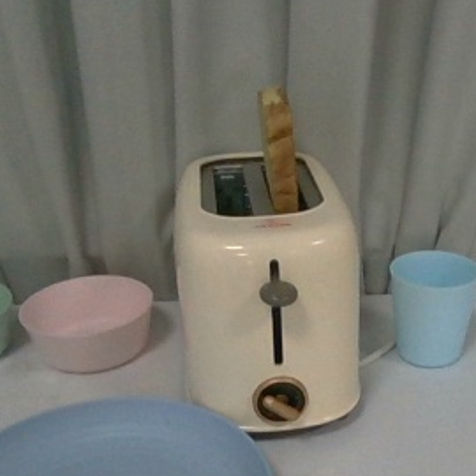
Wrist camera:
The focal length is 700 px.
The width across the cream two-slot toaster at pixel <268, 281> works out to 12.5 centimetres.
